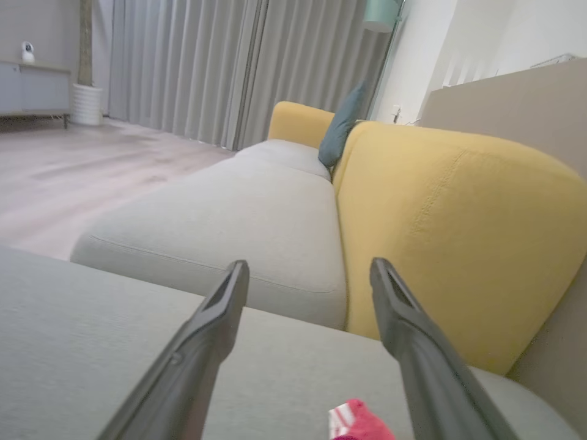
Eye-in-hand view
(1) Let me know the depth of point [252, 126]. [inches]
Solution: 142.3 in
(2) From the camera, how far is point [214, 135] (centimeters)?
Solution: 367.5 cm
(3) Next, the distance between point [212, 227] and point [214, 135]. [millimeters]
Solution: 3265 mm
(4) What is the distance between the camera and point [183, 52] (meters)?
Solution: 3.440 m
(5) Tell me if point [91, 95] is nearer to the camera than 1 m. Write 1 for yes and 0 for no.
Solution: 0
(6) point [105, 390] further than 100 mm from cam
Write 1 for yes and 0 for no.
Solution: 1
